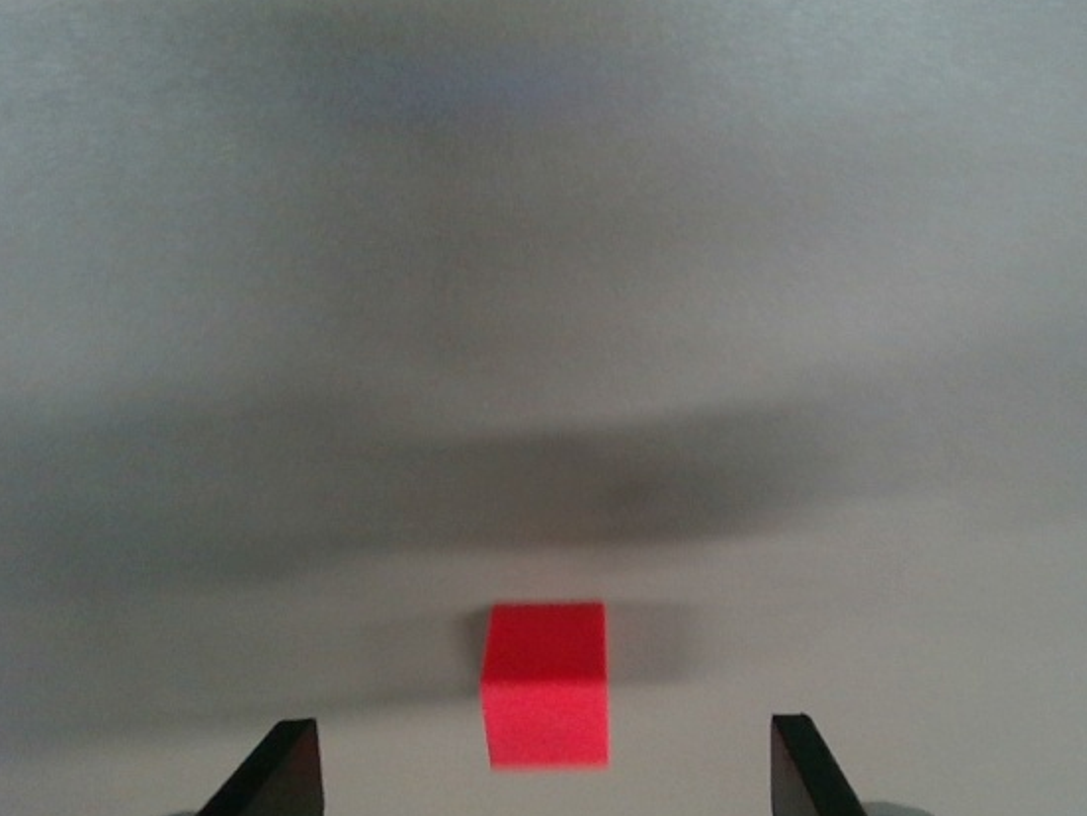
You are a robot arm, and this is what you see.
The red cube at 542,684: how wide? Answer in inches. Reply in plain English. Measured across, the red cube at 542,684 comes to 1.4 inches.
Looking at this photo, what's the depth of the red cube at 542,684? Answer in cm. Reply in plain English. Along the camera's viewing axis, the red cube at 542,684 is 21.2 centimeters out.
